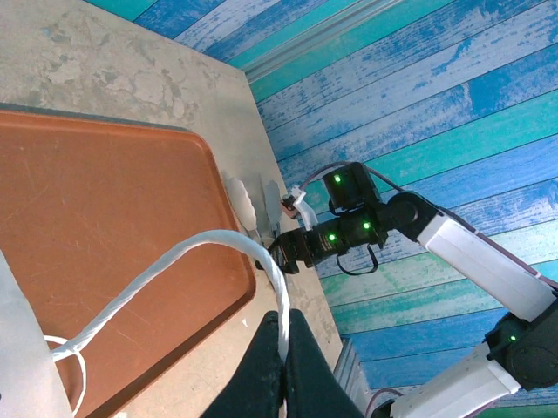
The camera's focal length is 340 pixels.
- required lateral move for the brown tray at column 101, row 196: left
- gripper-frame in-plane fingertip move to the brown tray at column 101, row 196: left: 0.19 meters, down: 0.07 meters
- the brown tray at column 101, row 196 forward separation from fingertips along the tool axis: 0.24 meters
